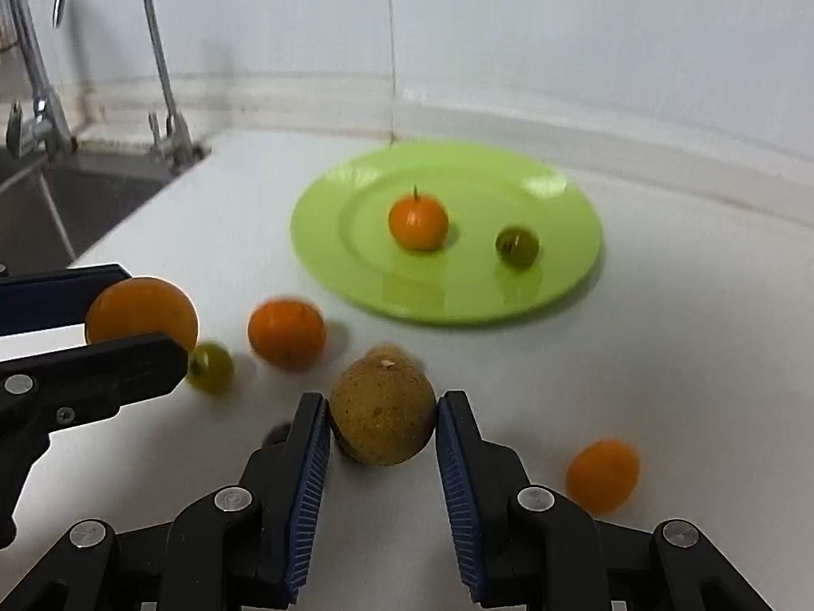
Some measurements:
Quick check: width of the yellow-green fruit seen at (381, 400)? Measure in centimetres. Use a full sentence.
The breadth of the yellow-green fruit seen at (381, 400) is about 2.5 cm.
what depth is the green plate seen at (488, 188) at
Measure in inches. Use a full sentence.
In this image, the depth of the green plate seen at (488, 188) is roughly 15.4 in.
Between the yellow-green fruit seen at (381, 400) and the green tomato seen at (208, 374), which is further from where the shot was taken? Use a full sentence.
Between the yellow-green fruit seen at (381, 400) and the green tomato seen at (208, 374), the one that lies farther from the camera is the green tomato.
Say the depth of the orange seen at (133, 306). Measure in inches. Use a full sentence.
Looking through the camera, the orange seen at (133, 306) is about 5.0 in away.
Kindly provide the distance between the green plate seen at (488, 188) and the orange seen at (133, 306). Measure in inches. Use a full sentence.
The Euclidean distance from the green plate seen at (488, 188) to the orange seen at (133, 306) measures 12.5 in.
